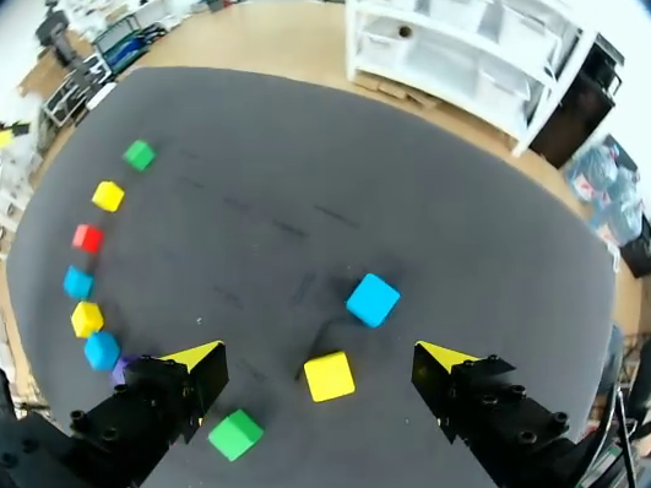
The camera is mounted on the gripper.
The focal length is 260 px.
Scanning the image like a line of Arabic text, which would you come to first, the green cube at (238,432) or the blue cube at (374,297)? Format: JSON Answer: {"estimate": "the blue cube"}
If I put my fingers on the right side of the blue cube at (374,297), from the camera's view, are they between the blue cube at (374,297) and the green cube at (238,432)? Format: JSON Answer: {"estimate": "no"}
